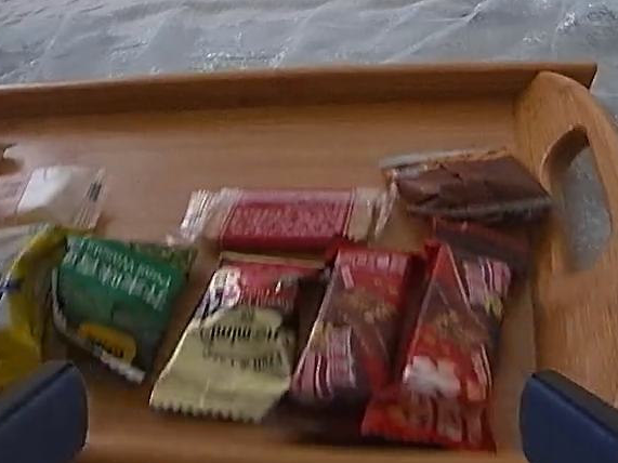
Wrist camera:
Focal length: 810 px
**Question:** From the camera, which is not to the left of the other, the red wafer pack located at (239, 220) or the long red-labelled cracker bar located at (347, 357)?
A: the long red-labelled cracker bar
B: the red wafer pack
**Answer:** A

**Question:** In Hebrew reading order, which of the long red-labelled cracker bar or the red wafer pack would be read first?
A: the long red-labelled cracker bar
B: the red wafer pack
**Answer:** A

**Question:** If this image were a map with north pointing down, which of the red wafer pack or the long red-labelled cracker bar would lie further north?
A: the long red-labelled cracker bar
B: the red wafer pack
**Answer:** A

